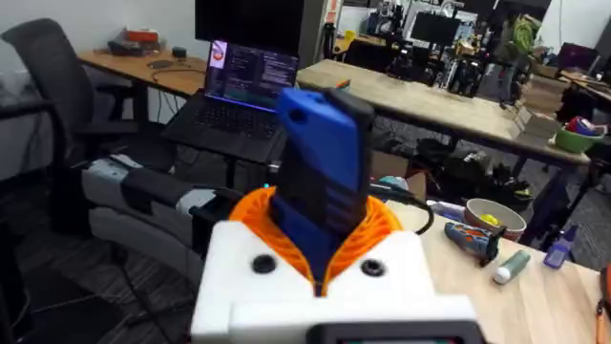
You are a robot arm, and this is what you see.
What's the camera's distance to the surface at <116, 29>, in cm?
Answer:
205 cm
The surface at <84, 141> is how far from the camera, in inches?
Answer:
53 in
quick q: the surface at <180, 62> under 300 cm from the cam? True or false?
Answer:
true
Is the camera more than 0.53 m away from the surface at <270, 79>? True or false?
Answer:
true
